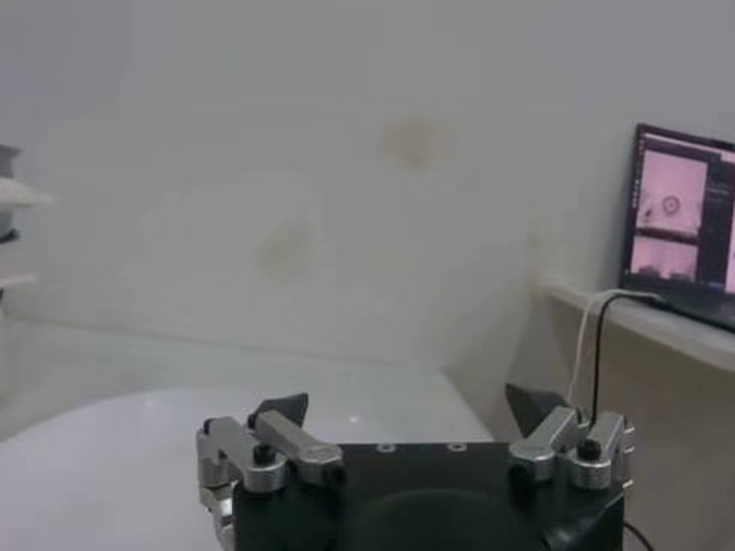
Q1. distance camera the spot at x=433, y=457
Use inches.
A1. 6.2 in

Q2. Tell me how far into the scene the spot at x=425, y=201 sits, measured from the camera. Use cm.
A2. 71.4 cm

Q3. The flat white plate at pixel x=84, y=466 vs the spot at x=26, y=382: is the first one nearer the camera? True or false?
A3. true

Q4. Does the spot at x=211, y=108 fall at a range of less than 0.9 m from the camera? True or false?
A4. true

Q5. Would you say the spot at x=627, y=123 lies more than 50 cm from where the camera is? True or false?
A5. true

